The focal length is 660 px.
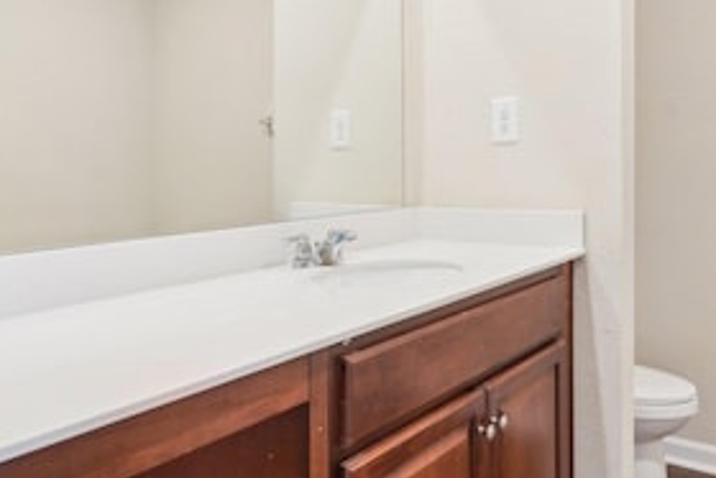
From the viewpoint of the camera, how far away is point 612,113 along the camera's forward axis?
1.54 metres

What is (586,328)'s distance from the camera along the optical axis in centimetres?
164

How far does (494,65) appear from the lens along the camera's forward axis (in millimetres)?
1726

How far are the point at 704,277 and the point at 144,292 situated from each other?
6.03ft

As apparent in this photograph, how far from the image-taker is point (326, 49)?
171 cm

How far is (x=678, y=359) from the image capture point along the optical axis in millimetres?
2300

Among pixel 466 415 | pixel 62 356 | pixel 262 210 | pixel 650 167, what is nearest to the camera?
pixel 62 356

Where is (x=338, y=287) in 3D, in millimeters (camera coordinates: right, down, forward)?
(-31, 85, 1306)

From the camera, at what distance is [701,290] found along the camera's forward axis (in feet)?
7.29

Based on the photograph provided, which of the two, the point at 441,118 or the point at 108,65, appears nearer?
the point at 108,65

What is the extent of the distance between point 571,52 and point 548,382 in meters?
0.80

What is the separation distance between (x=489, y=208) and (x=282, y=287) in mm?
719

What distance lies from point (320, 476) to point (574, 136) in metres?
1.06

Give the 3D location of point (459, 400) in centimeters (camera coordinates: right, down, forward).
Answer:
(19, 28, 122)

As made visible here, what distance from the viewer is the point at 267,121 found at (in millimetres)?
1542

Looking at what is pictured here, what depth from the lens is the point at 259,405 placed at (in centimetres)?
86

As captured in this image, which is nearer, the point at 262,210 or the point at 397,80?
the point at 262,210

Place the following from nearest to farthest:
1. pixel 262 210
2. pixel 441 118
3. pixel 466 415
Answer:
1. pixel 466 415
2. pixel 262 210
3. pixel 441 118

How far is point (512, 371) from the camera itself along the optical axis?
137cm

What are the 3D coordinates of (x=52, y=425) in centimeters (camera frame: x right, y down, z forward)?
(-27, 16, 65)

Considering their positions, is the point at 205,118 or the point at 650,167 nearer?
the point at 205,118

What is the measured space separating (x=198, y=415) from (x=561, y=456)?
1.09 metres

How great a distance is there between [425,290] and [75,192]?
0.65m
